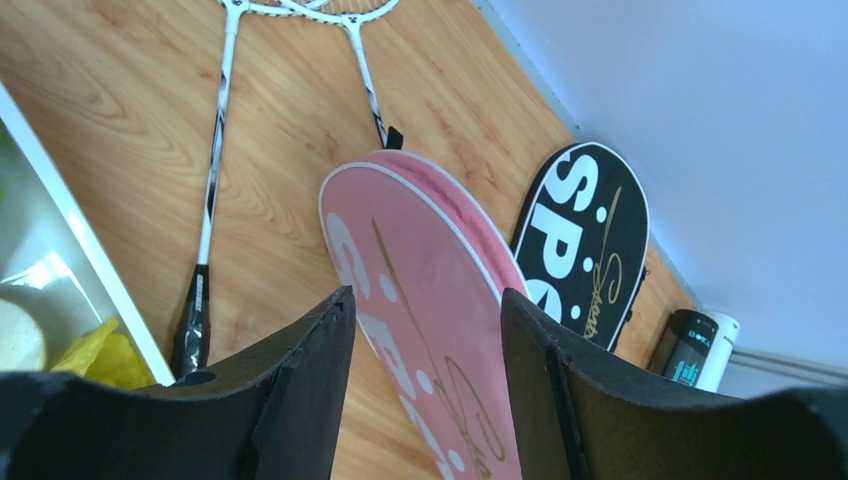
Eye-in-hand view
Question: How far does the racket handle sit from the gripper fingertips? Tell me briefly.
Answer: 25.7 cm from the fingertips.

